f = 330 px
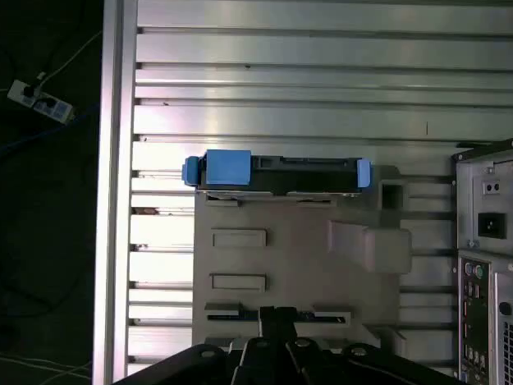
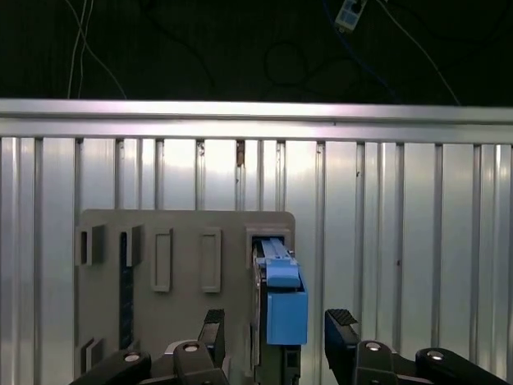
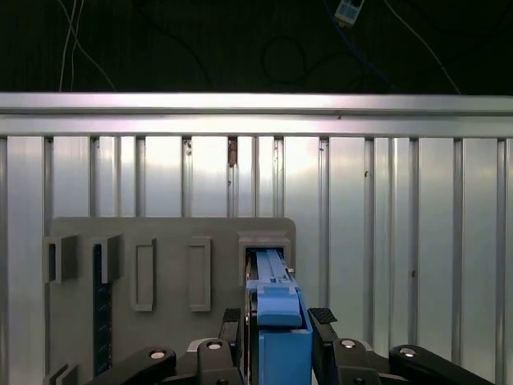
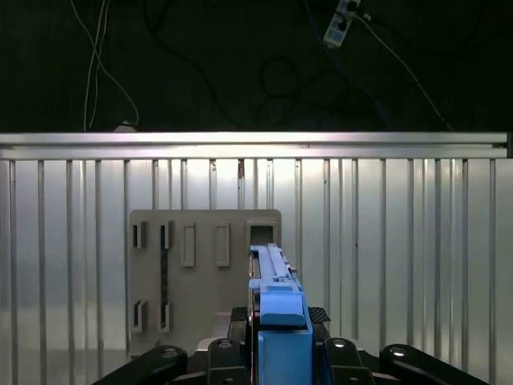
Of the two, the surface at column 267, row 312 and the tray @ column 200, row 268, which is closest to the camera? surface at column 267, row 312
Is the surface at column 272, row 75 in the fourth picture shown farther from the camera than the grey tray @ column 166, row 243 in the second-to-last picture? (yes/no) Yes
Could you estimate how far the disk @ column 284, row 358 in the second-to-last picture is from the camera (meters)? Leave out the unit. 0.12
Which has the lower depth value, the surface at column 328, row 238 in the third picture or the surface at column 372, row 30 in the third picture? surface at column 328, row 238 in the third picture
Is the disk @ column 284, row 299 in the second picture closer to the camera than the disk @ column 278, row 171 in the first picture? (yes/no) Yes
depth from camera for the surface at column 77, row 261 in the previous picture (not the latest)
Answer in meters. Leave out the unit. 0.27
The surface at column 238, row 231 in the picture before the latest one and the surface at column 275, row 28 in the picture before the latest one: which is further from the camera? surface at column 275, row 28 in the picture before the latest one
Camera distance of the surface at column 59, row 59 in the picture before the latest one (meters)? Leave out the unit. 1.11
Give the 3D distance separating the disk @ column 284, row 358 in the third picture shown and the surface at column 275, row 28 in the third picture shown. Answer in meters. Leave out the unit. 1.17
